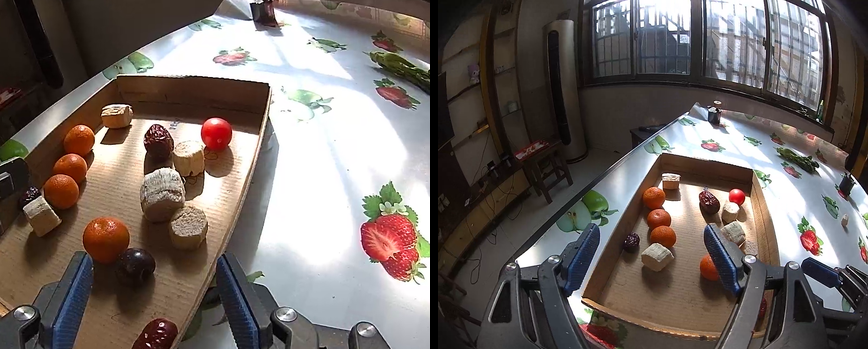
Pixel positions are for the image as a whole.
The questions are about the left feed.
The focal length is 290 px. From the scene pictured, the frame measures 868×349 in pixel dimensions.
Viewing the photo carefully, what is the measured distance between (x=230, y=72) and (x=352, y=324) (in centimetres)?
35.6

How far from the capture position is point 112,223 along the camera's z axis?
0.184m

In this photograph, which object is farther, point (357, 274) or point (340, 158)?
point (340, 158)

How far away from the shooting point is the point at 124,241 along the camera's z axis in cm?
18.4

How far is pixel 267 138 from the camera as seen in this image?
28.6 cm

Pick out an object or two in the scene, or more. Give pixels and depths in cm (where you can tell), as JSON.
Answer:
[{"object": "fruit-print cloth", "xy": [320, 151], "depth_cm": 26.7}, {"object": "shallow cardboard tray", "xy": [250, 160]}, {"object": "dark plum", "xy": [135, 266], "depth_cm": 16.7}, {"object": "red tomato", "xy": [216, 132], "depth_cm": 25.6}]

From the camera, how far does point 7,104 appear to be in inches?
44.03

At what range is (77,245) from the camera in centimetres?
20.0

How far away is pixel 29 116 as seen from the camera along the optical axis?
150.2cm

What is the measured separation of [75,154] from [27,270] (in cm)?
13.2

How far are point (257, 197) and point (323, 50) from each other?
0.377m

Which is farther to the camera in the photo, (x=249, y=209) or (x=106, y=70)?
(x=106, y=70)

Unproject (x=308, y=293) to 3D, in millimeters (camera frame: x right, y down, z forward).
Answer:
(65, 76, 169)

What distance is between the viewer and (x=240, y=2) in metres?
0.637

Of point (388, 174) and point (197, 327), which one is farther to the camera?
point (388, 174)

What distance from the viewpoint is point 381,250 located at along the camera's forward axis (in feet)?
0.610

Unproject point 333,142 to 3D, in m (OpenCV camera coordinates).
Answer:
(0.123, -0.033, 0.275)

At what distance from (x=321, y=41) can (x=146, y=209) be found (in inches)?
19.65
